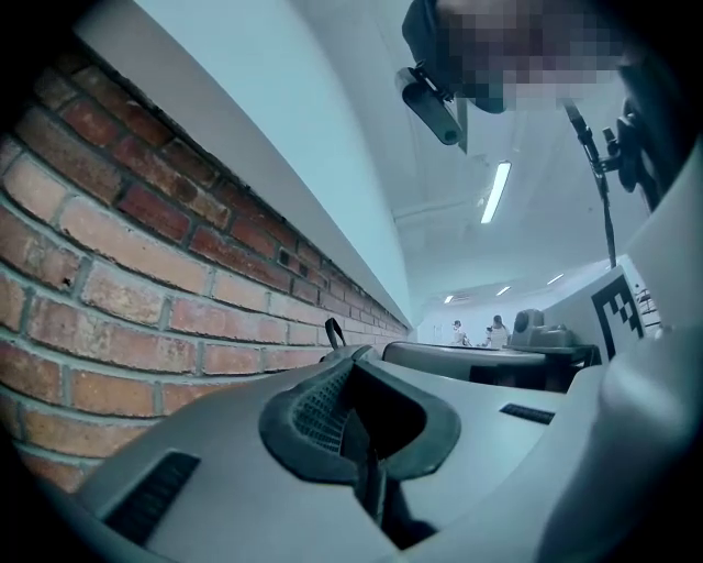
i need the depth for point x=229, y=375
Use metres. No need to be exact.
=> 0.2 m
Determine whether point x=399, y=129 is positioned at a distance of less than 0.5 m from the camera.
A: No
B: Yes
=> A: No
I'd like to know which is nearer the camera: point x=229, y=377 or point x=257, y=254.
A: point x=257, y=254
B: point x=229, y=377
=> B: point x=229, y=377
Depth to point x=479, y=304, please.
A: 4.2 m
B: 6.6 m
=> A: 4.2 m
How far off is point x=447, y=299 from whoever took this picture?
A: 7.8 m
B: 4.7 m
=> B: 4.7 m
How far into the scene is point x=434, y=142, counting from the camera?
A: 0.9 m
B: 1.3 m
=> B: 1.3 m
